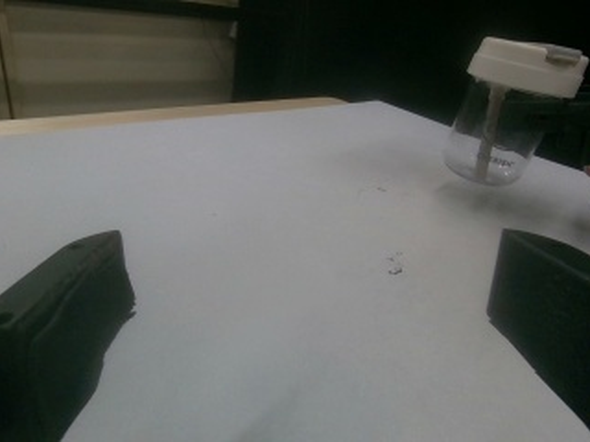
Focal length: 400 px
- Please report the distance between the lens and the jar seen at x=515, y=111. In inches, please. Return JSON.
- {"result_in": 12.8}
- Let me check the distance from the jar seen at x=515, y=111 to the surface at x=59, y=67. In inches, please. Return JSON.
- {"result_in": 57.7}
- Which is further off, the surface at x=56, y=334 or the surface at x=59, y=67? Return JSON.
- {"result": "surface at x=59, y=67"}
- How far off is the surface at x=52, y=317 from whoever took this picture (inches)? Return JSON.
- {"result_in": 2.5}
